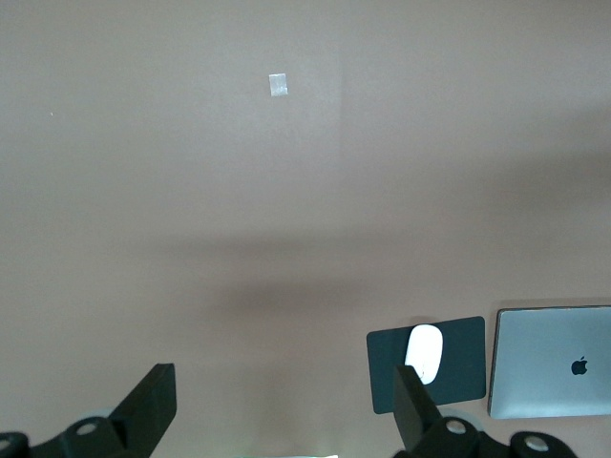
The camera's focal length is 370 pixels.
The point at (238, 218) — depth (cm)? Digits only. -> 57.5
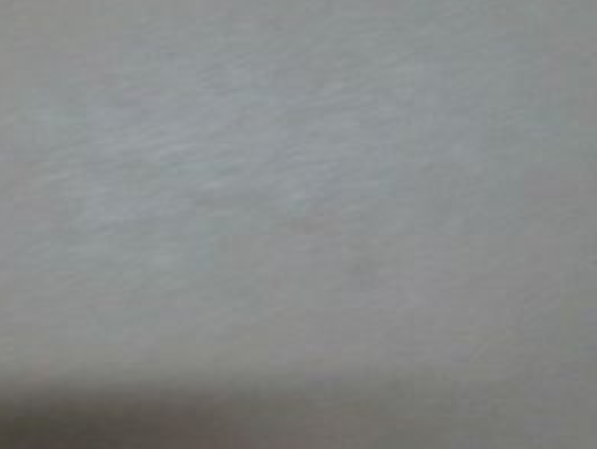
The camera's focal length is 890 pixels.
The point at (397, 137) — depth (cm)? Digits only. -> 15.9
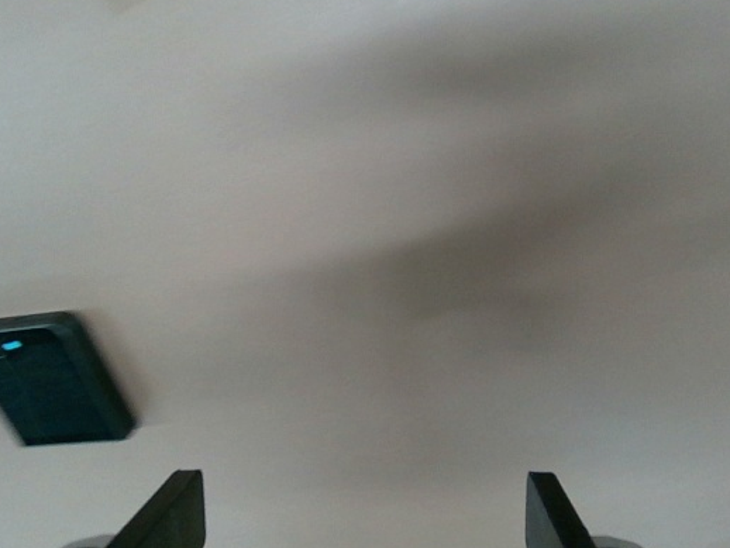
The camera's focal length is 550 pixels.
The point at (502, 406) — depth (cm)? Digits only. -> 28.8
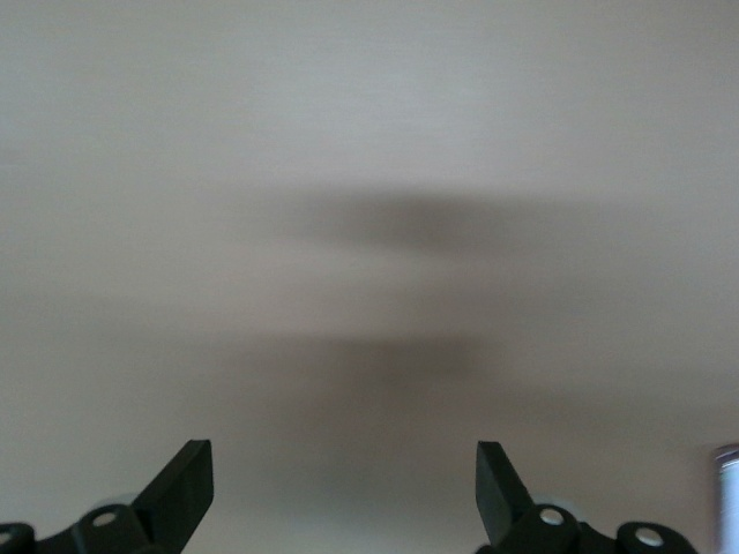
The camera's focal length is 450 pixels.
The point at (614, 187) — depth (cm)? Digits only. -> 24.9
